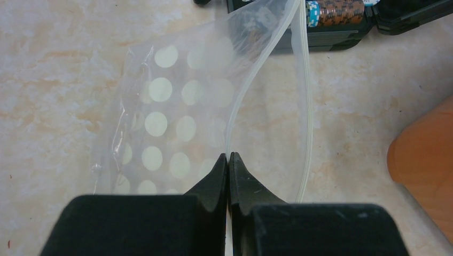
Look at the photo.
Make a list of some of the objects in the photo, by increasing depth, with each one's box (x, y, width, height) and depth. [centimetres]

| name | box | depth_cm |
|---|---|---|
| orange object | [387, 97, 66, 146] | 27.1 |
| black plastic case | [226, 0, 227, 51] | 33.2 |

